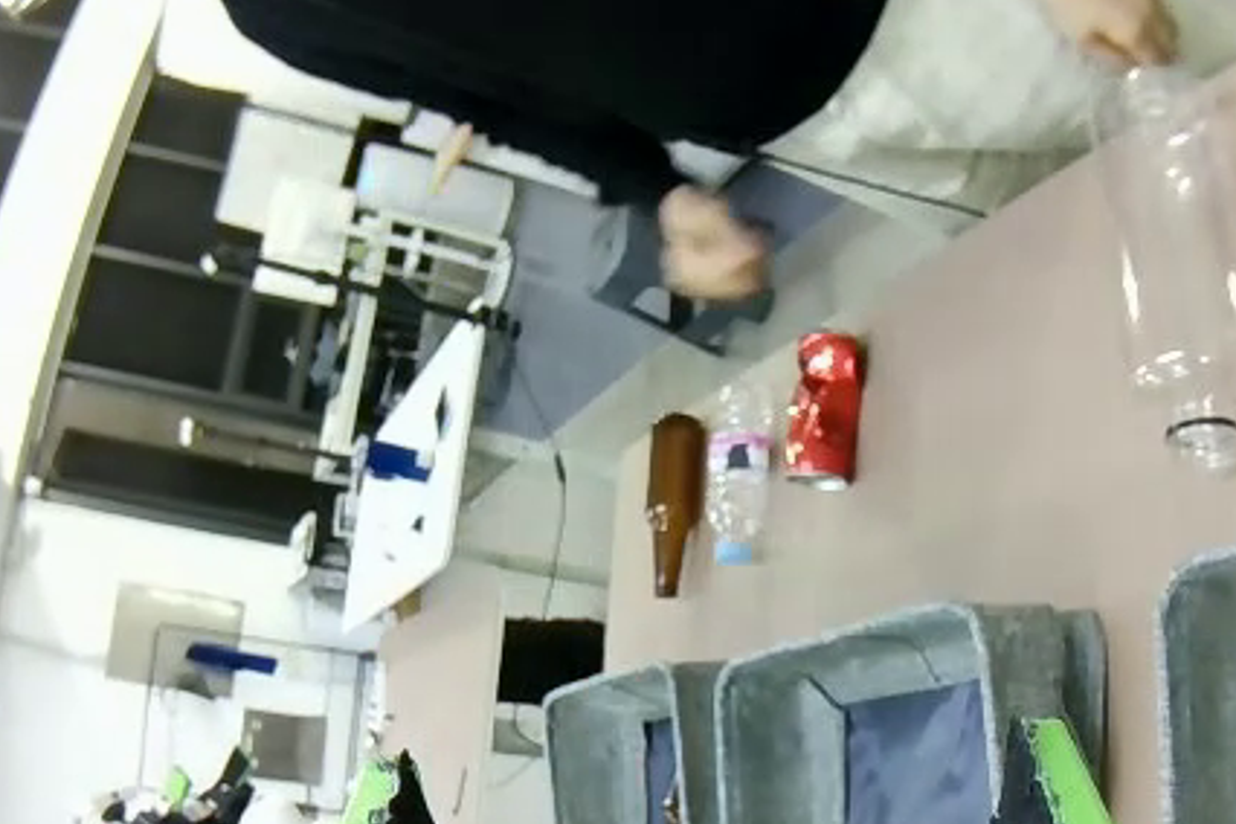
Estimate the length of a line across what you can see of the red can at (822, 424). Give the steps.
Physical size ≈ 12.8 cm
Opposite edges: (817, 485), (832, 332)
Apparent size = sqrt((832 - 817)^2 + (485 - 332)^2) = 154 px
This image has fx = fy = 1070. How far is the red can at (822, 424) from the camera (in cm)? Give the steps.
Distance = focal length * physical size / apparent size = 1070 * 12.8 / 154 = 88.9 cm
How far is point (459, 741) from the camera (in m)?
2.087
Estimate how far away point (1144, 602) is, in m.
0.577
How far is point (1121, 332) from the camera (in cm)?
62.5
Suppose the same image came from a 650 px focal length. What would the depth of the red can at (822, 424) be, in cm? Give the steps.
Distance = focal length * physical size / apparent size = 650 * 12.8 / 154 = 54.0 cm
